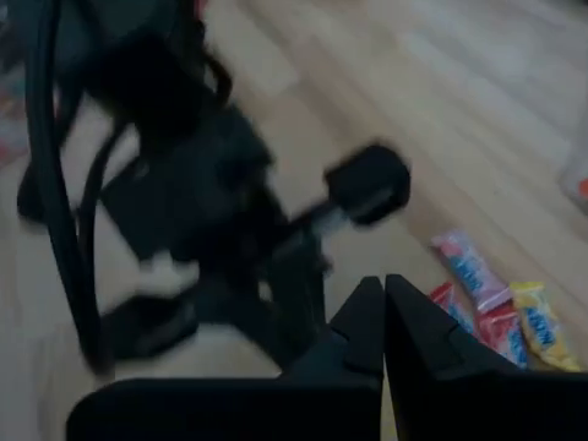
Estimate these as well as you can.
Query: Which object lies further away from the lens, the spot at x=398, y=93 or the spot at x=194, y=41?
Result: spot at x=398, y=93
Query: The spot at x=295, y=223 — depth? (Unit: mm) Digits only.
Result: 206
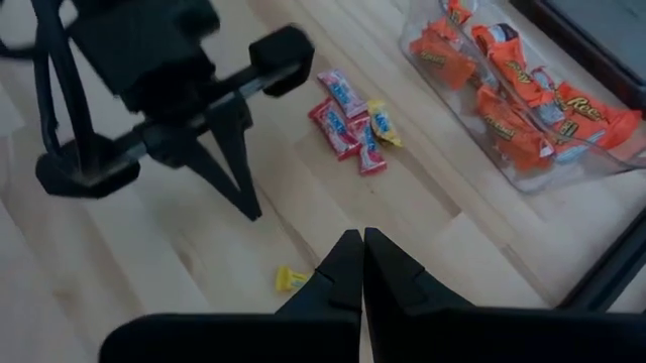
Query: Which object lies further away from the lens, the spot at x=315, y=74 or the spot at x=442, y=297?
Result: spot at x=315, y=74
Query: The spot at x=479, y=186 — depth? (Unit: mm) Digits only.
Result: 324
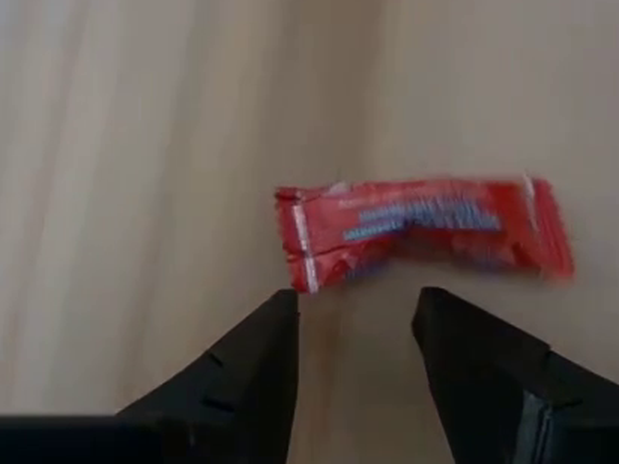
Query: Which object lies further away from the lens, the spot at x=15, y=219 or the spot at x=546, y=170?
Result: spot at x=15, y=219
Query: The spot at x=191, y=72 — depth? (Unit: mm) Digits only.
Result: 127
